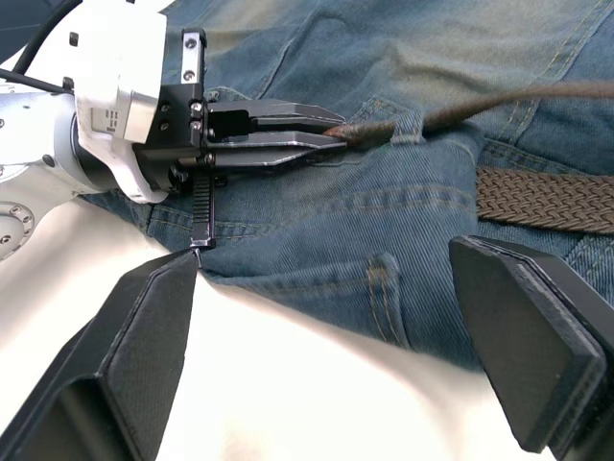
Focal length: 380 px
Any idea how far the dark-brown braided belt at [547, 200] is from the surface at [129, 253]? A rough figure will do.

Straight line: 0.25 meters.

Which of these two is further from the camera: the surface at [160, 189], the surface at [285, 13]?

The surface at [285, 13] lies farther out.

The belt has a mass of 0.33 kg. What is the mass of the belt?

0.33 kg

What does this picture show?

A robot gripper is holding the end of a brown belt at a loop on a pair of blue jeans lying on a white surface.

Looking at this photo, what's the depth of the dark-brown braided belt at [547, 200]? A rough figure will do.

About 0.16 meters.

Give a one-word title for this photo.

Threading

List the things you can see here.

Blue jeans, a brown braided belt, a white and black robot arm with a gripper, dark gripper fingers at the bottom edge, and a white surface.

